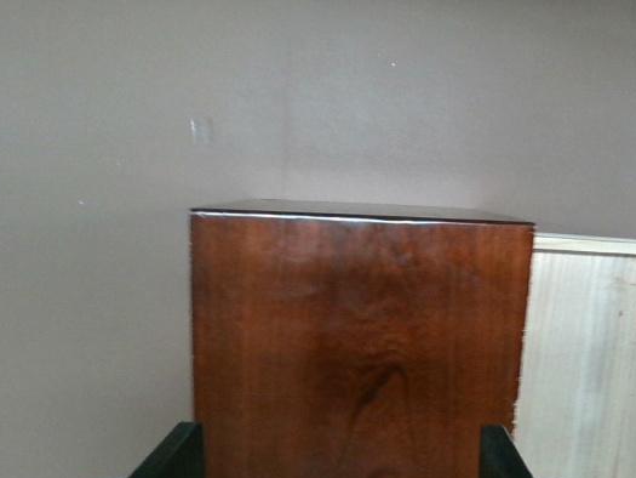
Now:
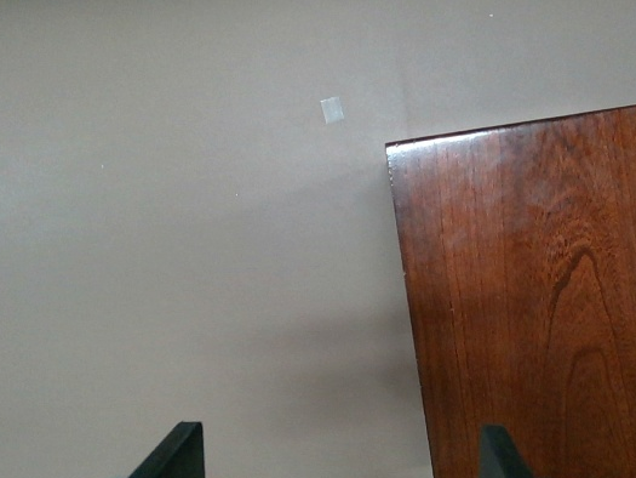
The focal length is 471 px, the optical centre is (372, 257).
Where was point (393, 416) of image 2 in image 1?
hidden
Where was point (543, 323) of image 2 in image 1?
[339, 436]
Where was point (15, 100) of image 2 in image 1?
out of view
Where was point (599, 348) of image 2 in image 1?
[396, 472]
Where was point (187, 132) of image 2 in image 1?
[32, 121]
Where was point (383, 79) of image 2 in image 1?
[264, 109]
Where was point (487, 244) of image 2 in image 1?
[289, 342]
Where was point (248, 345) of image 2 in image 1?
[72, 367]
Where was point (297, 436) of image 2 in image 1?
[112, 472]
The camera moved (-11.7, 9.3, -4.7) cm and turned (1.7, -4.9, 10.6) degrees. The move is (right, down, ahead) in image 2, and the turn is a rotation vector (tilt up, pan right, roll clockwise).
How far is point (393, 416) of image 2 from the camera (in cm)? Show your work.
In image 1: hidden, so can't triangulate
Depth ≈ 64.4 cm
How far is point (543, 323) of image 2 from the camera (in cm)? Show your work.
In image 1: (339, 436)
Lens distortion: small
Corrected for the turn = (339, 436) rotated by (-1.7, 4.9, -10.6) degrees = (414, 452)
Shift in x = 414 - 543 = -129 px
Pixels from centre = 414 - 372 = 42 px
Depth = (focal length × move right - pixels from centre × move ahead) / shift = (471 × (-11.7) - 42 × (-4.7)) / (-129) = (-5510.7 - (-197.4)) / (-129) = -5313.3 / (-129) = 41.2 cm
